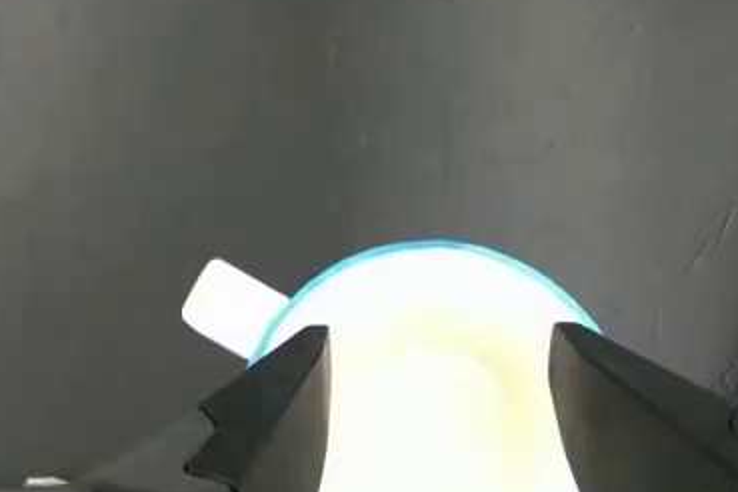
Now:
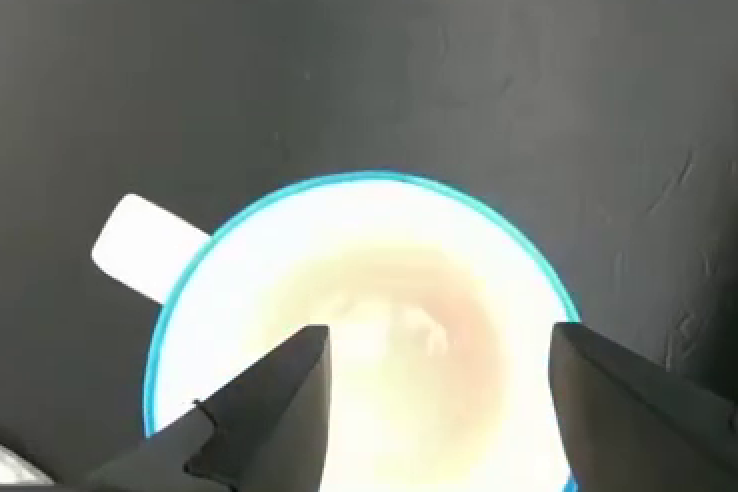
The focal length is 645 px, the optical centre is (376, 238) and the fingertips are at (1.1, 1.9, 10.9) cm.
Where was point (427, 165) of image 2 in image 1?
[478, 231]
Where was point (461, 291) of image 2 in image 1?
[514, 351]
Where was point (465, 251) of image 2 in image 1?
[517, 315]
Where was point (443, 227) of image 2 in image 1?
[494, 289]
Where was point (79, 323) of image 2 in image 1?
[170, 378]
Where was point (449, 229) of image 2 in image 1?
[499, 290]
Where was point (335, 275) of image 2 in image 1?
[400, 337]
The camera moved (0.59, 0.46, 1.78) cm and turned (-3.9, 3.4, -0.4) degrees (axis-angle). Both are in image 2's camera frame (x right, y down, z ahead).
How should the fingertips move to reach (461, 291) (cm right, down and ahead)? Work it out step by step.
Same point in image 1: (514, 351)
Lens distortion: small
With the camera's turn undone = (514, 351) rotated by (3.9, -3.4, 0.4) degrees = (473, 306)
Disparity in y = 306 - 291 = 15 px
Pixels from centre = 306 - 238 = 68 px
Depth = (focal length × move down - pixels from centre × move ahead) / disparity = (645 × 0.46 - 68 × 1.78) / 15 = (296.7 - 121.04) / 15 = 175.66 / 15 = 11.7 cm
Right of the camera = (x - centre x) × depth / focal length = (461 - 376) × 11.7 / 645 = 1.5 cm
Down from the camera = (y - centre y) × depth / focal length = (291 - 238) × 11.7 / 645 = 1.0 cm
From the fingertips = (right, down, depth) - fingertips = (1.5, 1.0, 11.7) - (1.1, 1.9, 10.9) = (0.4, -0.9, 0.8) cm
Between the fingers? maybe
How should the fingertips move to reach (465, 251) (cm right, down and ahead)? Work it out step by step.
Same point in image 1: (517, 315)
Lens distortion: small
With the camera's turn undone = (517, 315) rotated by (3.9, -3.4, 0.4) degrees = (476, 271)
Disparity in y = 271 - 251 = 20 px
Pixels from centre = 271 - 238 = 33 px
Depth = (focal length × move down - pixels from centre × move ahead) / disparity = (645 × 0.46 - 33 × 1.78) / 20 = (296.7 - 58.74) / 20 = 237.96 / 20 = 11.9 cm
Right of the camera = (x - centre x) × depth / focal length = (465 - 376) × 11.9 / 645 = 1.6 cm
Down from the camera = (y - centre y) × depth / focal length = (251 - 238) × 11.9 / 645 = 0.2 cm
From the fingertips = (right, down, depth) - fingertips = (1.6, 0.2, 11.9) - (1.1, 1.9, 10.9) = (0.5, -1.7, 1.0) cm
Between the fingers? maybe
